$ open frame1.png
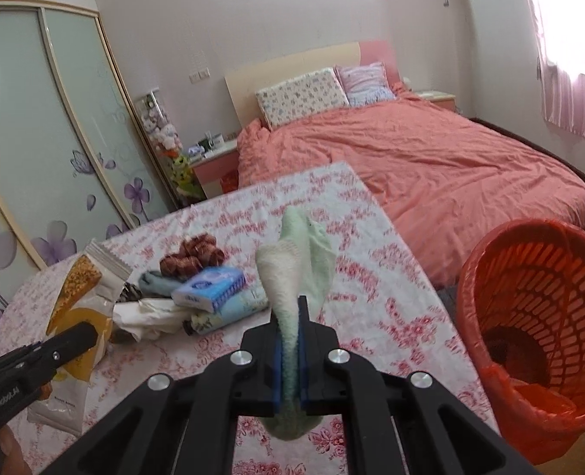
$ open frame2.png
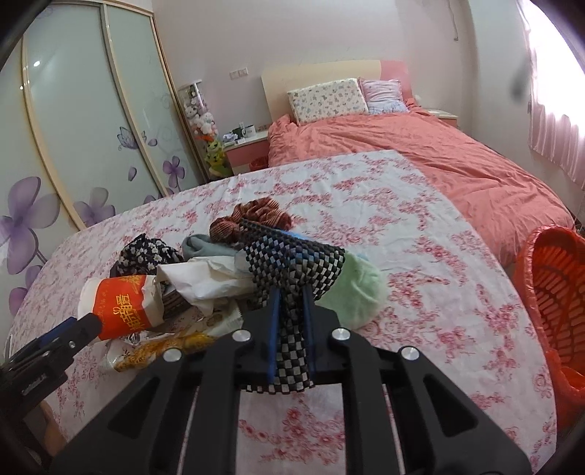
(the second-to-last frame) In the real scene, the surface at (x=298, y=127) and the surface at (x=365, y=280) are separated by 1.7 m, point to point.
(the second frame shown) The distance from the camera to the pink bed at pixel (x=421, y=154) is 1.0 m.
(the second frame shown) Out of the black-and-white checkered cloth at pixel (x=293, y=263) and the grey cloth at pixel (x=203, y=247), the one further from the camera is the grey cloth.
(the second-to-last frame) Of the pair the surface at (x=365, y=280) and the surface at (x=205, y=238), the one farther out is the surface at (x=205, y=238).
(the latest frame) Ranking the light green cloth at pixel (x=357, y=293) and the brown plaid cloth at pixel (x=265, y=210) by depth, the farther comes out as the brown plaid cloth.
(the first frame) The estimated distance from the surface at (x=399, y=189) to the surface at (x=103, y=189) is 1.7 m.
